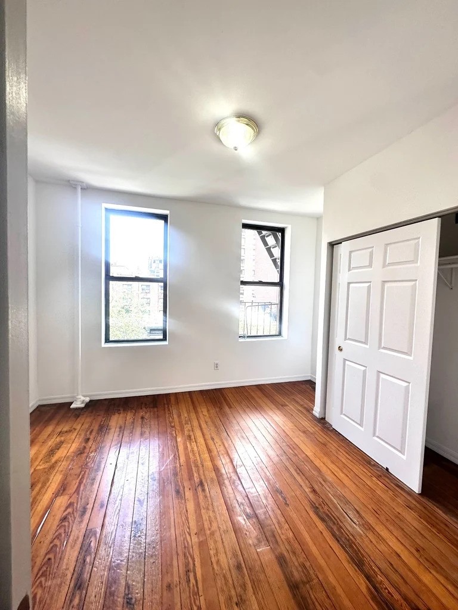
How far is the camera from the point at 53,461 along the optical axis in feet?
6.26

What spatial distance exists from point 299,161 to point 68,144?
1949 mm

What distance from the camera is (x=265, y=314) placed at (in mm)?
3717

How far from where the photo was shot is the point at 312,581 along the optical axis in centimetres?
115

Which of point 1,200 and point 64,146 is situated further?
point 64,146

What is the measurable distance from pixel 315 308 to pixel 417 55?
116 inches

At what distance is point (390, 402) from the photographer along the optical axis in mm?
1854

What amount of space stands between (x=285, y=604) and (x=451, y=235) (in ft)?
9.22

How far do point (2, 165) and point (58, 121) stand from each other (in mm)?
1883

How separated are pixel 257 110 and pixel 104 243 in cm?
230

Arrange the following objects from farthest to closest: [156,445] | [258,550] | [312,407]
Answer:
[312,407]
[156,445]
[258,550]

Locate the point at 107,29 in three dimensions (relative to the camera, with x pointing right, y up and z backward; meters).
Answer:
(-0.56, 1.26, -1.10)

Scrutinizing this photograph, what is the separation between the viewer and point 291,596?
1.09 meters

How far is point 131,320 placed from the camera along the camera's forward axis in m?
3.16

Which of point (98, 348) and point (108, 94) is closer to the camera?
point (108, 94)

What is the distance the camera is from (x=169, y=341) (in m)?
3.17

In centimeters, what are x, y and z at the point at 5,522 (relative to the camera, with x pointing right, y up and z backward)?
(-38, -36, -40)

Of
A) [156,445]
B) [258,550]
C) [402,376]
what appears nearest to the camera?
[258,550]

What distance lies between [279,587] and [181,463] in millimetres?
1004

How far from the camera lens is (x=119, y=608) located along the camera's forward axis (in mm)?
1030

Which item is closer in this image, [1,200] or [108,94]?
[1,200]

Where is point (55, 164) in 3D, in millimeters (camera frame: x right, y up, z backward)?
(-1679, 1363, -2316)

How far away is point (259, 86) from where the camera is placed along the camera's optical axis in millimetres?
1353
